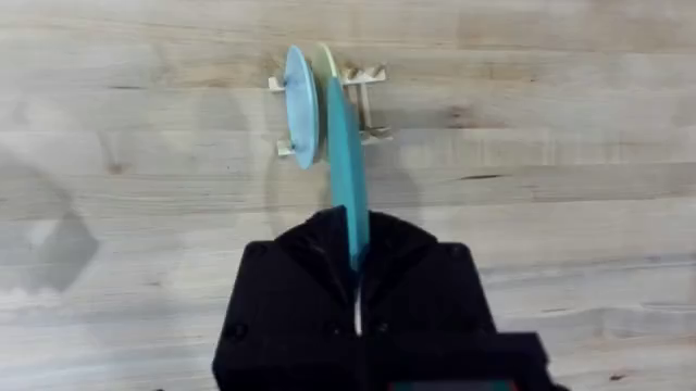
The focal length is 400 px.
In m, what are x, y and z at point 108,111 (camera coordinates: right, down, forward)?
(-0.254, -0.082, 0.412)

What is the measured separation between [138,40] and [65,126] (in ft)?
0.380

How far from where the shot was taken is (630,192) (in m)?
0.506

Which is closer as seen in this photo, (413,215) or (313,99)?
(313,99)

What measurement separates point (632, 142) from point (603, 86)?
3.25 inches

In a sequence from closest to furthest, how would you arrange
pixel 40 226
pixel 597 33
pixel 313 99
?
pixel 313 99 → pixel 40 226 → pixel 597 33

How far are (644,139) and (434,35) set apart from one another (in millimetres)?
302

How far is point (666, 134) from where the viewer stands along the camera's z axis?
0.507 metres

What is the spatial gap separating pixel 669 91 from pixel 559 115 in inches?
6.08

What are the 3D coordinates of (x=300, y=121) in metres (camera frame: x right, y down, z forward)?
(-0.049, -0.065, 0.373)

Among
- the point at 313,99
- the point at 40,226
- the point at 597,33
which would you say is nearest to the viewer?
the point at 313,99

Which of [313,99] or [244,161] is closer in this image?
[313,99]

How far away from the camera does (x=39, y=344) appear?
420 millimetres

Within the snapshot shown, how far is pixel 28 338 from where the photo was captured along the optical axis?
418mm

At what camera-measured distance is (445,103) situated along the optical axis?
46.3cm

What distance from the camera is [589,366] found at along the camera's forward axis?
20.36 inches

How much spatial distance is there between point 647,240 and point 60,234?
0.696 meters

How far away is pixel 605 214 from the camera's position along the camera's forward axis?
19.81 inches

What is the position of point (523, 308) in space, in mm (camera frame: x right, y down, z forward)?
(214, 149, 497)

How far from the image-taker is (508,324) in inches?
19.52

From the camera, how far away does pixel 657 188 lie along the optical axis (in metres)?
0.511

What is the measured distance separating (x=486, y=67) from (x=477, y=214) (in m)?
0.174

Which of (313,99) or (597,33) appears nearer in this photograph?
(313,99)
